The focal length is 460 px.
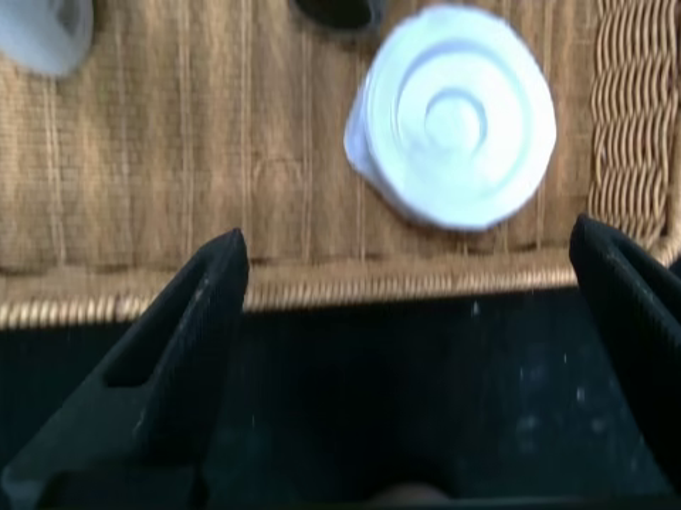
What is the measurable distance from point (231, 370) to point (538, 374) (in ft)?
0.636

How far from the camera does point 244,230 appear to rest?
23.3 centimetres

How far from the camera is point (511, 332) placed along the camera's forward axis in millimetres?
285

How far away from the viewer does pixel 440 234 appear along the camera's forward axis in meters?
0.260

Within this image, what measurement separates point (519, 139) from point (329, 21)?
108 millimetres

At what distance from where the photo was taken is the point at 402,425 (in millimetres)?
271

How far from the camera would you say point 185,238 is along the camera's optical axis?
0.227 meters

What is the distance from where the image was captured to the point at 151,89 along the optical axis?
0.217 m

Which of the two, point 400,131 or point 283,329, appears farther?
point 283,329

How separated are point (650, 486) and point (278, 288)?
1.107 ft

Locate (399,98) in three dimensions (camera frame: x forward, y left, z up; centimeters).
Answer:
(21.0, -2.8, 7.2)

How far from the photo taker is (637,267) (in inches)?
3.79

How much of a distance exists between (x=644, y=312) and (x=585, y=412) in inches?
10.46

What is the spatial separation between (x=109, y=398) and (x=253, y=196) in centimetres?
16.8

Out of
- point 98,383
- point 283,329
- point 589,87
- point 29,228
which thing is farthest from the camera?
point 589,87

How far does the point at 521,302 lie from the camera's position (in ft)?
0.936

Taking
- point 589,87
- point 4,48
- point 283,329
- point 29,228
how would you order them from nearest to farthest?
1. point 4,48
2. point 29,228
3. point 283,329
4. point 589,87

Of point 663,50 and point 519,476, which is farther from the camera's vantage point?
point 519,476

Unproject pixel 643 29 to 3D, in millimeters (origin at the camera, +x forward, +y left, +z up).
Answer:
(241, -168, 126)

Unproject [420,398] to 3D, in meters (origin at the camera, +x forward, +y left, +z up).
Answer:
(0.273, -0.049, -0.086)

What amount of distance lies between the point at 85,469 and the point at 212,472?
0.672 feet

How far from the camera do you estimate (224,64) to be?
224 mm
